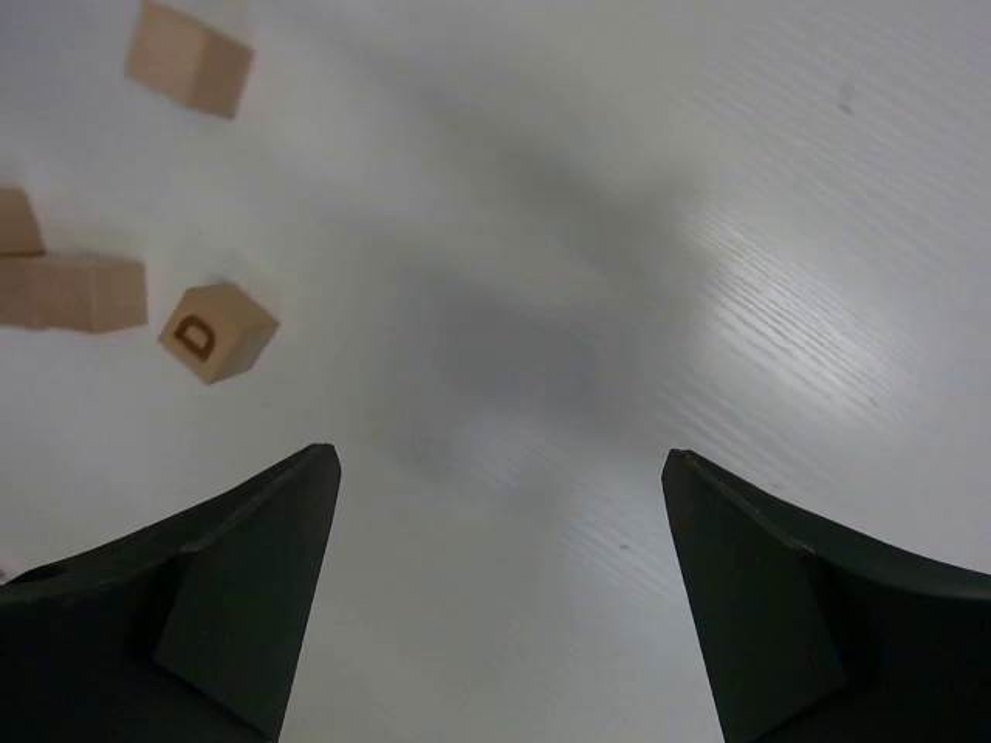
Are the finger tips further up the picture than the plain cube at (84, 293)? no
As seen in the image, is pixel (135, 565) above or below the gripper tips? below
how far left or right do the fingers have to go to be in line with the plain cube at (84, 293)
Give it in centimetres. left: 17.6
